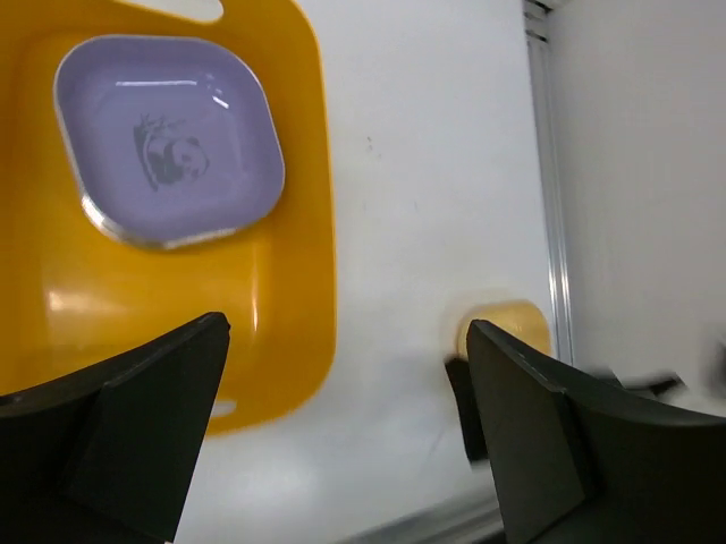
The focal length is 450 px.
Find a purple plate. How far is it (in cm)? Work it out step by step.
Location: (172, 142)
Edge pixels: (143, 37), (198, 240)
Span in pixels = √((198 − 143)² + (240 − 37)²) = 210 px
Real span ≈ 15.2 cm
Depth = focal length × real span / span in pixels = 450 × 15.2 / 210 = 32.6 cm
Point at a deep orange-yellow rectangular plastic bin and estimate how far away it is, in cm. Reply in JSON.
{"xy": [86, 297], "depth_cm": 33.3}
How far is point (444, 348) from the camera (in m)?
0.517
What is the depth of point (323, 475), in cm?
42.3
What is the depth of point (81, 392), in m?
0.080
